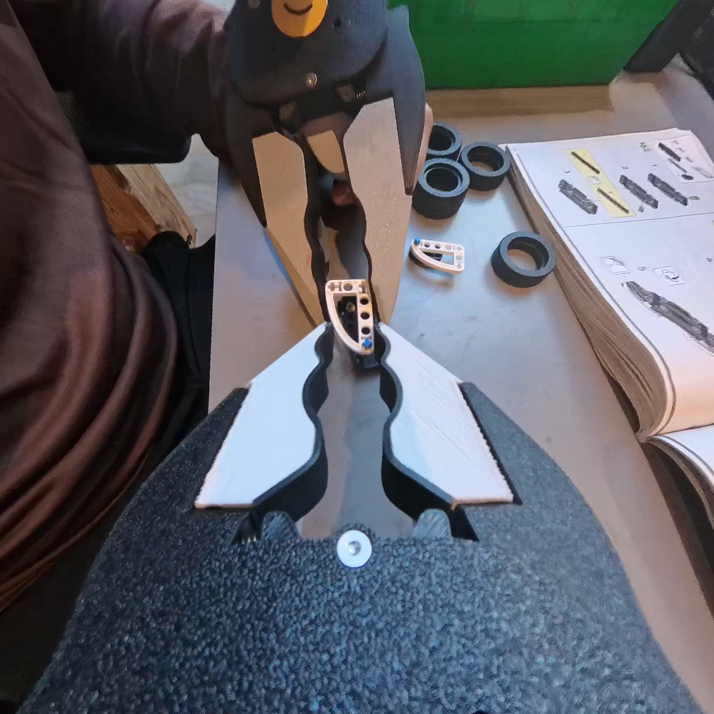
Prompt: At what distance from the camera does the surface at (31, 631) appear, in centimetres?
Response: Its depth is about 19.8 centimetres.

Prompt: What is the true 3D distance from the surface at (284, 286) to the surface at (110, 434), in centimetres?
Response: Straight line: 15.9 centimetres.

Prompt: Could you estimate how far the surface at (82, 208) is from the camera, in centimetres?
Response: The depth is 21.1 centimetres.

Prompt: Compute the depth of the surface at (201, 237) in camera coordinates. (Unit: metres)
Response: About 1.043 metres.

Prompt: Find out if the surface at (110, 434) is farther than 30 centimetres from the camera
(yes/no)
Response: no

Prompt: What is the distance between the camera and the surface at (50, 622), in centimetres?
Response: About 20.1 centimetres.

